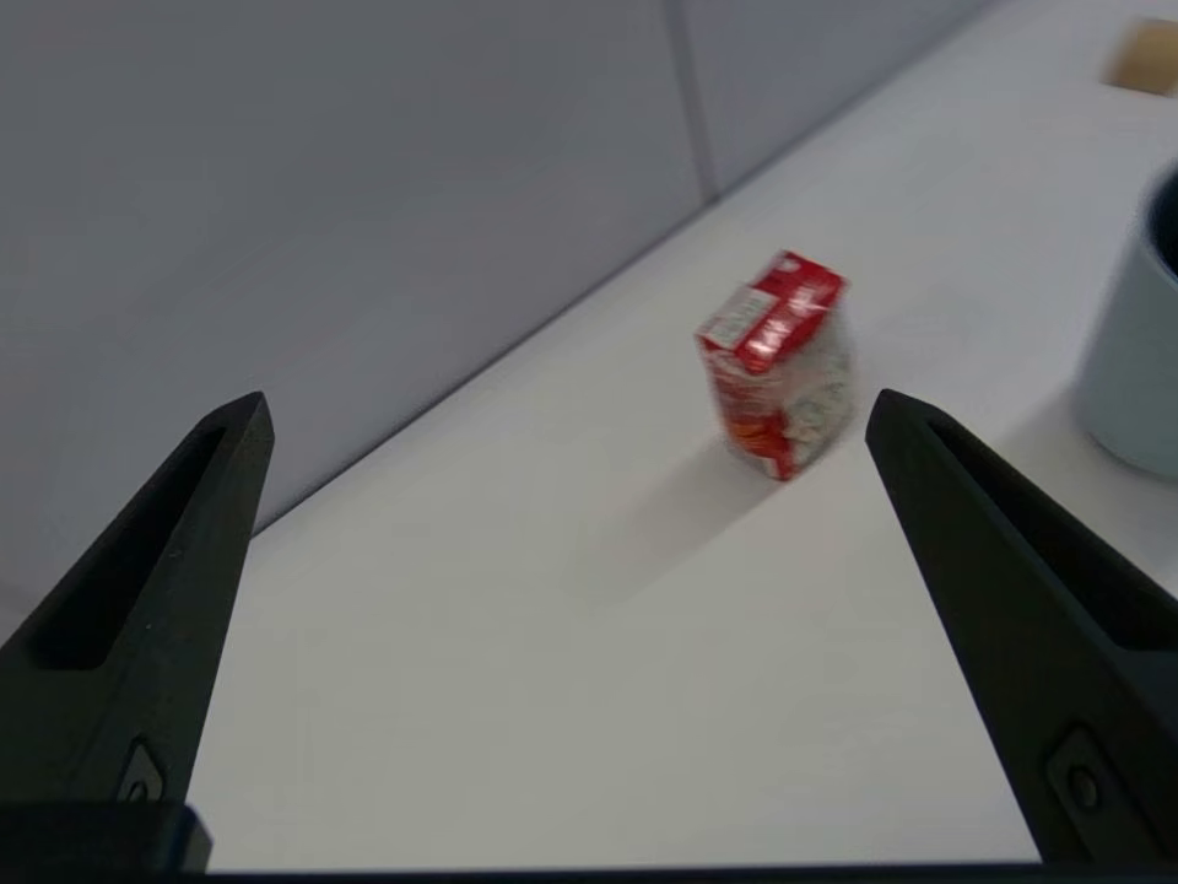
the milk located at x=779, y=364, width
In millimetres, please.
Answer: 64
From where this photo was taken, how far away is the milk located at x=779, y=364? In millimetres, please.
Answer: 278
